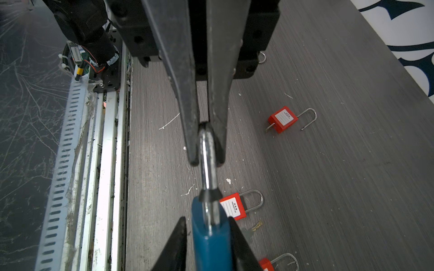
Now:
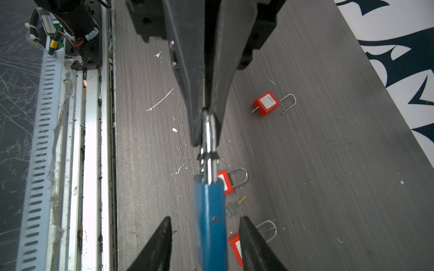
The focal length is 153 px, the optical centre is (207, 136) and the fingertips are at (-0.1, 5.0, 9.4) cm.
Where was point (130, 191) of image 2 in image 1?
[140, 212]
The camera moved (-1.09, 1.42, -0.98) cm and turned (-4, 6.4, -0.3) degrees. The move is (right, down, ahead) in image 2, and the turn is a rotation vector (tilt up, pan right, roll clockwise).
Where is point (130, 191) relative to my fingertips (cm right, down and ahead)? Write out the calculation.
Same point in image 1: (140, 212)
Lens distortion: small, but non-square pixels can throw off triangulation
Depth ≈ 27.7 cm
Right of the camera ≈ -13.9 cm
Down from the camera ≈ 9.4 cm
From the fingertips = (right, down, depth) - fingertips = (-13.9, 9.4, 27.7) - (-0.1, 5.0, 9.4) = (-13.8, 4.4, 18.3) cm
Would the fingertips close on that exact spot? no
